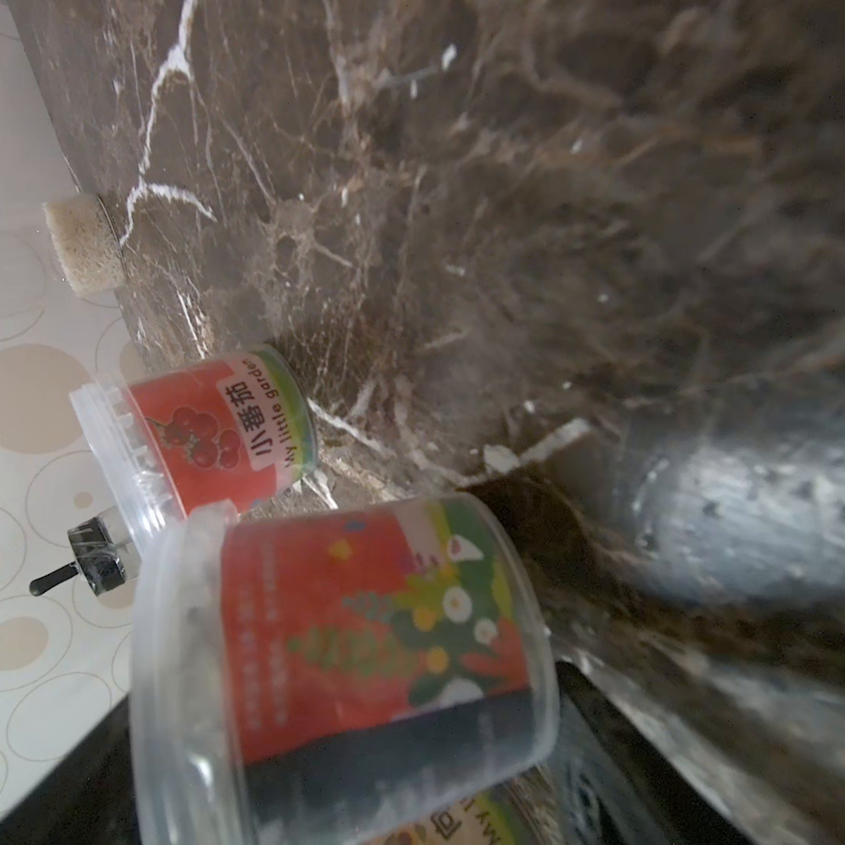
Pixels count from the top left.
Please estimate the fingertips' distance from the red-labelled jar @ (347,658). In inches, please. About 1.0 inches.
